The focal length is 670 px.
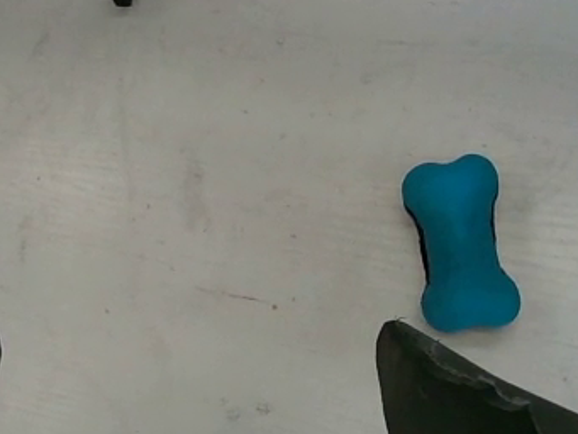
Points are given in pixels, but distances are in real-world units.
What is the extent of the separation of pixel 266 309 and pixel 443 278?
0.09 metres

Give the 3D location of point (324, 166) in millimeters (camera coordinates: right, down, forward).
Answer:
(16, -24, 325)

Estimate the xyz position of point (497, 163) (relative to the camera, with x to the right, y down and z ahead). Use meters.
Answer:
(0.091, -0.023, 0.307)

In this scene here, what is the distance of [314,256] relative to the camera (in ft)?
1.05

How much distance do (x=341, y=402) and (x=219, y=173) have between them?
0.416 ft

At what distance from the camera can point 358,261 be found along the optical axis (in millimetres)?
314

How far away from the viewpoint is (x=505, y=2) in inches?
12.51

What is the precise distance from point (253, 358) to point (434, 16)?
18.3cm

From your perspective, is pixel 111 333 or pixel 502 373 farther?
pixel 111 333

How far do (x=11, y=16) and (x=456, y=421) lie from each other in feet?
1.21

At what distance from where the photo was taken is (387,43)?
1.075ft

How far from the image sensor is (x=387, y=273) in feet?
1.02

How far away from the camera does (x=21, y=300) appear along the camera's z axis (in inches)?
13.88

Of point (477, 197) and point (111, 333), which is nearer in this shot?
point (477, 197)

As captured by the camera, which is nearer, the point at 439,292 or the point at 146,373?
the point at 439,292

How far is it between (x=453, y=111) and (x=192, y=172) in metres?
0.13

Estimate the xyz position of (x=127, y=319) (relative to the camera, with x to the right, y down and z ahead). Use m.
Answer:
(-0.084, 0.053, 0.336)

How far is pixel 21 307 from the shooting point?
1.155 feet

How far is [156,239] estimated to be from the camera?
13.37 inches

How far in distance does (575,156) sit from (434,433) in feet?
0.72

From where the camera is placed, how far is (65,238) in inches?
13.85
